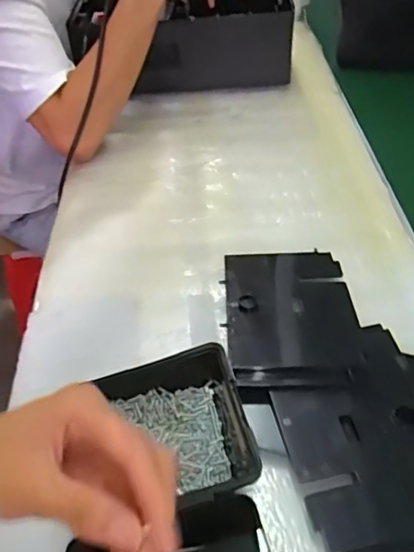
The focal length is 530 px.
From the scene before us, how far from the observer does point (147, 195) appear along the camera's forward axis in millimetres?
727

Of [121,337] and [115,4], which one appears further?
[115,4]

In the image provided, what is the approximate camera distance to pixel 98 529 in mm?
253

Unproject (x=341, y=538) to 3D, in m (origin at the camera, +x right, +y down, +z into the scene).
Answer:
(0.097, 0.191, 0.416)

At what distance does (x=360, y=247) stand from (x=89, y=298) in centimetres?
31.6

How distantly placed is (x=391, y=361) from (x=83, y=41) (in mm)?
657

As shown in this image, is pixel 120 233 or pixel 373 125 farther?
pixel 373 125

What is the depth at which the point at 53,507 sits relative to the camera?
0.258 m

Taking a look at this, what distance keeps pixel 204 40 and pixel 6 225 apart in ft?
1.723

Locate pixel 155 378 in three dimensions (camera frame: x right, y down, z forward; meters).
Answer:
(-0.047, 0.088, 0.477)

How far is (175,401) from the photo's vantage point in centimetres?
47.9

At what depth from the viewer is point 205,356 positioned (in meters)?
0.474

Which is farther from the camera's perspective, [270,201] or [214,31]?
[214,31]

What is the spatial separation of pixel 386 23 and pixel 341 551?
0.883 metres

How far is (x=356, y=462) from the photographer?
1.465ft

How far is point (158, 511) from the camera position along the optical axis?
0.821ft

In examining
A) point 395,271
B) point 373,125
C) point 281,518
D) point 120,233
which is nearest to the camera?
point 281,518

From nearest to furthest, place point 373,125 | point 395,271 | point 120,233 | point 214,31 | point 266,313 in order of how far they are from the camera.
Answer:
1. point 266,313
2. point 395,271
3. point 120,233
4. point 214,31
5. point 373,125

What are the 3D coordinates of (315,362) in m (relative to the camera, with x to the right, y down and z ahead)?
(0.095, 0.075, 0.489)

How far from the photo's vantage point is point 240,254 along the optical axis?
2.058 ft

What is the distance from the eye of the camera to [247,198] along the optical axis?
2.359 feet

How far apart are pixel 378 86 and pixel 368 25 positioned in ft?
0.384
